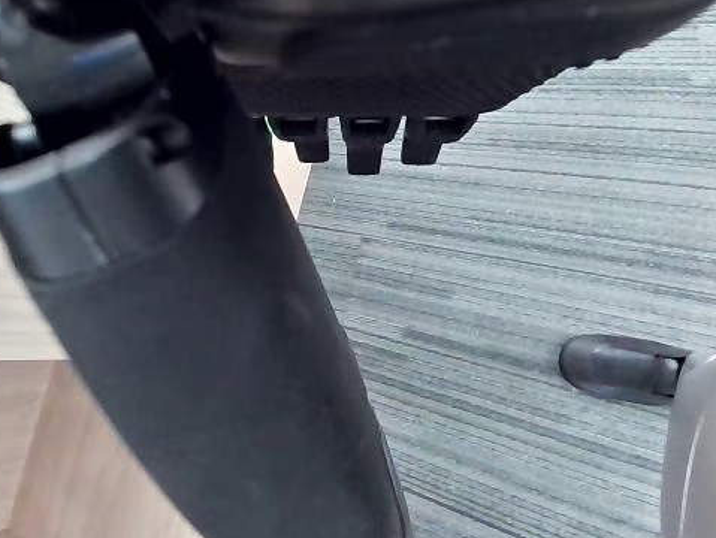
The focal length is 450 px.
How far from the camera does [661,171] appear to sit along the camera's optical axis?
55.4cm

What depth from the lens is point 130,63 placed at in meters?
0.043

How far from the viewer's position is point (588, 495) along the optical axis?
0.538 m

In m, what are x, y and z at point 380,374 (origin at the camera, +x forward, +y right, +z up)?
(0.634, 0.030, -0.145)

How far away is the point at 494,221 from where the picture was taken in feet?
2.003

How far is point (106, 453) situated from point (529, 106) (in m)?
0.806

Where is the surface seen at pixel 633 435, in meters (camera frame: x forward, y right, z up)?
(0.531, 0.301, -0.182)

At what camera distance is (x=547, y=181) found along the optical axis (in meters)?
0.594

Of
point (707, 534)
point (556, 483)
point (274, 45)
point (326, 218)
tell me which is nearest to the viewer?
point (274, 45)

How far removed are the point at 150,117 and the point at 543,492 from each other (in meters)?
0.622

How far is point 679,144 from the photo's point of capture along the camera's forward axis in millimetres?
551

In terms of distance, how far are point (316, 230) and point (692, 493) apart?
0.559m

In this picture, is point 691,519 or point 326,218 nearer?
point 691,519

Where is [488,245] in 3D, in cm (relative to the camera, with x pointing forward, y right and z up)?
(60.9, 17.0, 3.2)

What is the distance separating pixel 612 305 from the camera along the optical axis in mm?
553

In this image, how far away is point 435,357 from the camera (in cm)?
61.2

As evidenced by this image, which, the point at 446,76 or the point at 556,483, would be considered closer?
the point at 446,76

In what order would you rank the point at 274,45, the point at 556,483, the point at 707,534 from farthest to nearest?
1. the point at 556,483
2. the point at 707,534
3. the point at 274,45

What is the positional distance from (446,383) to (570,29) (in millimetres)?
584

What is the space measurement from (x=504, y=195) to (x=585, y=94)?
15.9 cm

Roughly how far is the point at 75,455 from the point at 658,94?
977mm

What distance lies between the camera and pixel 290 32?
0.160 feet

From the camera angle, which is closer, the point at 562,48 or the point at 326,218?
the point at 562,48
